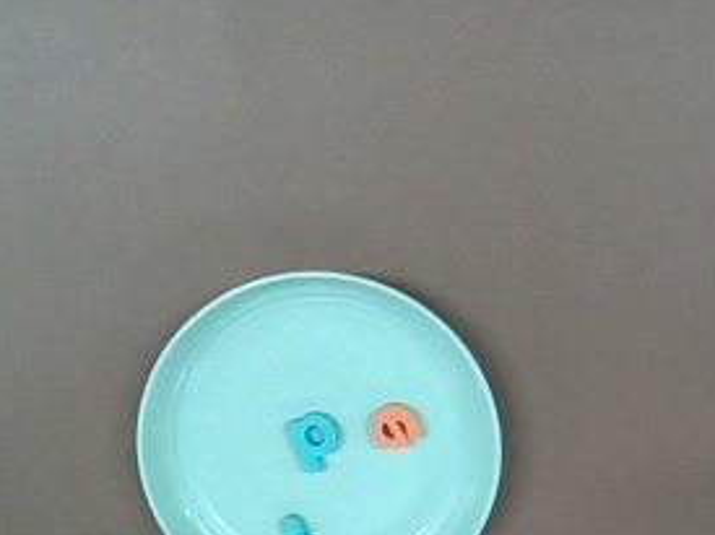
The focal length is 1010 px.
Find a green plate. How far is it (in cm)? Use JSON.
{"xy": [230, 424], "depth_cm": 56.6}
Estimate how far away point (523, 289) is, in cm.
54.9
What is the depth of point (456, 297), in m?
0.551
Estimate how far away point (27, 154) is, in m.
0.539
